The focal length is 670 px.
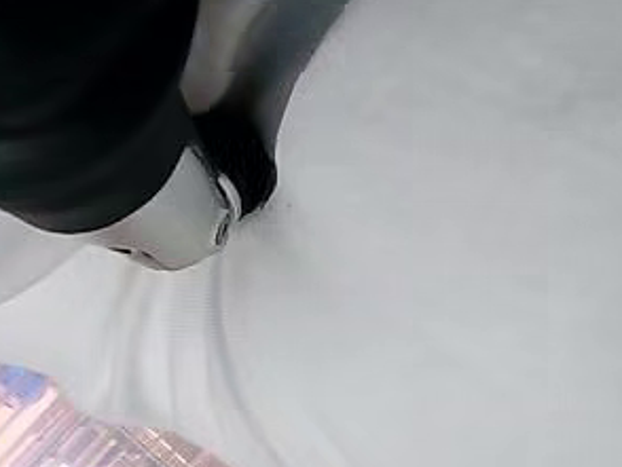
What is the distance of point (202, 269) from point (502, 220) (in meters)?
0.059

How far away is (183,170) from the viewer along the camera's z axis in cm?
9.0

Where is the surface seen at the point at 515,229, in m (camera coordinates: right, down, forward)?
(0.027, 0.000, 0.094)

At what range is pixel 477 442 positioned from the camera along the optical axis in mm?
116

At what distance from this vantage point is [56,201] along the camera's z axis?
8.4cm

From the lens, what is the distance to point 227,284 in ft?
0.421

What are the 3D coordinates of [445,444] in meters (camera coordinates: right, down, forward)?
(0.023, 0.037, 0.119)

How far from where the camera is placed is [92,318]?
5.85 inches

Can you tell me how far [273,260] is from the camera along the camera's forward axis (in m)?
0.118

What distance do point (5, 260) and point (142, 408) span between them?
0.064 metres

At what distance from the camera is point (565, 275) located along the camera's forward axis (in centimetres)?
9.4

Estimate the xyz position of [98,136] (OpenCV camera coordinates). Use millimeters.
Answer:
(-25, -11, 77)

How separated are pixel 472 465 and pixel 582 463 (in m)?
0.018

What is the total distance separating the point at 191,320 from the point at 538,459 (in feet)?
0.231

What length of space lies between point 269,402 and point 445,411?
0.040m

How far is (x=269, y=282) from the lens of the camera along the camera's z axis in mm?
121

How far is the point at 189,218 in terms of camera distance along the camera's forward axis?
10.0cm
